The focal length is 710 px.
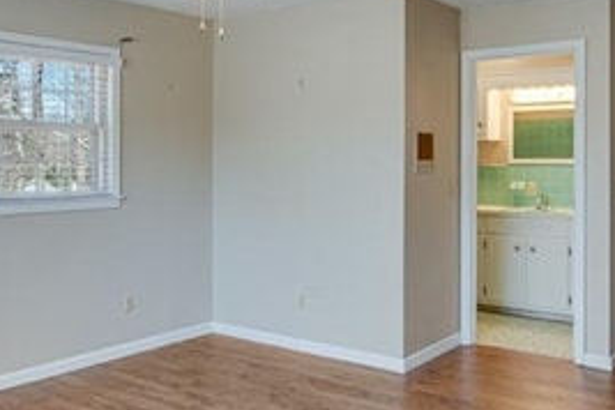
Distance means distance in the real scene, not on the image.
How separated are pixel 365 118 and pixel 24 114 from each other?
86.1 inches

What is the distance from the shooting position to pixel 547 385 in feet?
14.3

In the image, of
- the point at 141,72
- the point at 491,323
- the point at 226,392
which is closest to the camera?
the point at 226,392

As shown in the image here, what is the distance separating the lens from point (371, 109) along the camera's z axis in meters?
4.73

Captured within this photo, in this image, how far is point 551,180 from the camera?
21.5ft

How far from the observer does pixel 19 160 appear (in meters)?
4.43

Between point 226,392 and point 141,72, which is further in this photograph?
point 141,72

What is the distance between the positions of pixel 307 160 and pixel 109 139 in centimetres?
139

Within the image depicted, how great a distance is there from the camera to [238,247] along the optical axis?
5.55 metres

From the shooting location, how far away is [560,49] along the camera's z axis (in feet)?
15.7

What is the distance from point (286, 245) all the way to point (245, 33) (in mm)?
1667

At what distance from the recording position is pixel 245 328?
553 cm

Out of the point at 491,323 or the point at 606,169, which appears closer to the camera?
the point at 606,169

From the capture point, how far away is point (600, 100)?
465cm

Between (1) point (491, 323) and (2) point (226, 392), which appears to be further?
(1) point (491, 323)

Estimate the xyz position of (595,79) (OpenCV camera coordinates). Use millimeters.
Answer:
(1906, -834, 4663)

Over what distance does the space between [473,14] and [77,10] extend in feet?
9.13

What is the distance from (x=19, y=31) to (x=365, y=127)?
7.43ft

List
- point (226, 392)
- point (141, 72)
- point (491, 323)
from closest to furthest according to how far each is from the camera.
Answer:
point (226, 392)
point (141, 72)
point (491, 323)

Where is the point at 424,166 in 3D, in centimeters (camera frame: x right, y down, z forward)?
(81, -26, 486)

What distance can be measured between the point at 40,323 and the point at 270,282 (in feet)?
5.42

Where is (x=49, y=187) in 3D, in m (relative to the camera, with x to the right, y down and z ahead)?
(-1.67, -0.12, 4.61)

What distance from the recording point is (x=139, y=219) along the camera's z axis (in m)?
5.14
